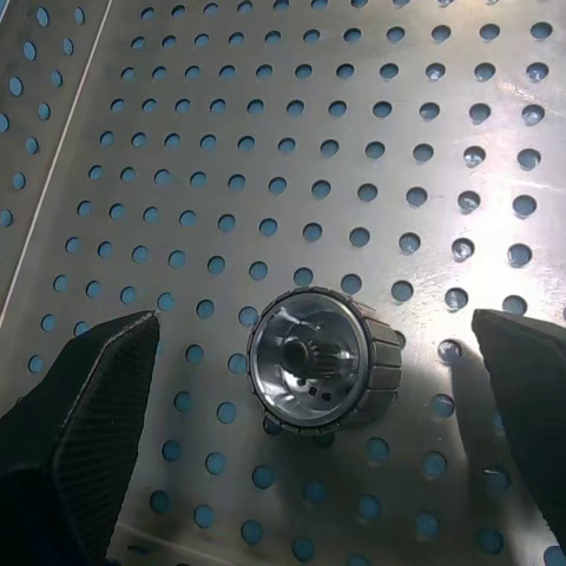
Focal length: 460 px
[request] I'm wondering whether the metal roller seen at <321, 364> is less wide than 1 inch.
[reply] no
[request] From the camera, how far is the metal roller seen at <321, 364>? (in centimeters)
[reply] 10.8 centimeters
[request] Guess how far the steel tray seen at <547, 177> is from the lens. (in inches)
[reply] 5.1 inches
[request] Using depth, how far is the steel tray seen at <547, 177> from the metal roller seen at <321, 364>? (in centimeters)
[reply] 8.6 centimeters
